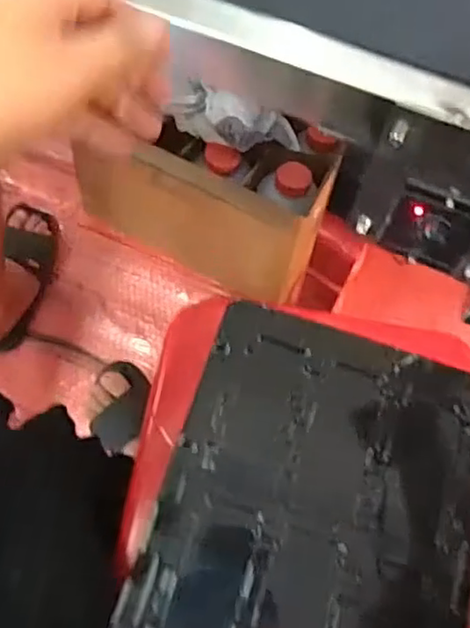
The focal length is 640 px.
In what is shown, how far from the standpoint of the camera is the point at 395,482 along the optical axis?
473 millimetres

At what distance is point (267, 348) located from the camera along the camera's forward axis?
491 mm

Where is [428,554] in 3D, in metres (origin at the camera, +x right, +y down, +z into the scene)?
(0.130, 0.160, 0.455)

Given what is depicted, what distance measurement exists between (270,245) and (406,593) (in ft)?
1.812

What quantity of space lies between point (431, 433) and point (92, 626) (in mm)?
263

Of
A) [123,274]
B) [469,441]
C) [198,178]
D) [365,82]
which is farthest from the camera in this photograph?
[123,274]

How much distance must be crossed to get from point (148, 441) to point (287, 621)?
0.177 m

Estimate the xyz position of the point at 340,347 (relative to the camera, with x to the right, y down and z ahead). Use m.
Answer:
(0.080, 0.025, 0.495)

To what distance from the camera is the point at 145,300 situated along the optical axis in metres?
1.079

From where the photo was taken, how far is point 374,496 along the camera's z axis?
47.2 centimetres

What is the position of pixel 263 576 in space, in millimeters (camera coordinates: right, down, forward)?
(19, 174, 454)

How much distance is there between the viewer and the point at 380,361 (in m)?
0.492

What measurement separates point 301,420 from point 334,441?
1.08 inches

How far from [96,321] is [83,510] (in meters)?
0.610

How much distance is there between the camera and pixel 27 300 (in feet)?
3.317

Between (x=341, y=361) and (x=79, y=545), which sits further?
(x=341, y=361)

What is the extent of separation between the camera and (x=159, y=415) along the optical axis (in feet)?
1.823

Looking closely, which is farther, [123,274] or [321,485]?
[123,274]

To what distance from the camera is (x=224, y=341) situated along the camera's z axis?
49.3cm

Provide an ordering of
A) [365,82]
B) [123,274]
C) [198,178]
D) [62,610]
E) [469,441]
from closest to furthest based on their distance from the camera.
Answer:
1. [365,82]
2. [62,610]
3. [469,441]
4. [198,178]
5. [123,274]

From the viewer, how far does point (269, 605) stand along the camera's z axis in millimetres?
448

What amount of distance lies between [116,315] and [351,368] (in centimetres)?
63.3
